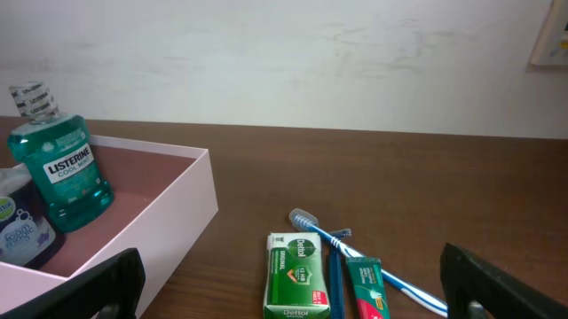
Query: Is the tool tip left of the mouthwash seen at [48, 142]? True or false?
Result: False.
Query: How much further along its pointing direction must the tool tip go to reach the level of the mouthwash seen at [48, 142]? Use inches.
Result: In the gripper's forward direction, the gap from the tips to the mouthwash seen at [48, 142] measures 8.2 in.
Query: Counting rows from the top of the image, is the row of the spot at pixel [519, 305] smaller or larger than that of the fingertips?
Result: The row number is larger for the spot at pixel [519, 305].
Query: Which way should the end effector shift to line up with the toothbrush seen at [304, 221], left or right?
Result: To grasp the toothbrush seen at [304, 221], the jaws have to slide right.
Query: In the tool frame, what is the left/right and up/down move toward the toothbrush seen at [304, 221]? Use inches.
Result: Aligning the claw with the toothbrush seen at [304, 221] in the end effector's frame takes 1.0 in to the right and 5.3 in down.
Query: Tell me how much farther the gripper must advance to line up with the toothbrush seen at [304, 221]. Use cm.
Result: For the fingertips to be even with the toothbrush seen at [304, 221], the arm must advance 20.1 cm.
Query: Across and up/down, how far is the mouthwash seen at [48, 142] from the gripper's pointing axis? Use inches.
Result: The sideways and vertical offset from the gripper's axis to the mouthwash seen at [48, 142] is 9.8 in to the left and 1.5 in down.
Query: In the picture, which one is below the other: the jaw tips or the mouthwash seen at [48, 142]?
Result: In the picture, the jaw tips are below the mouthwash seen at [48, 142].
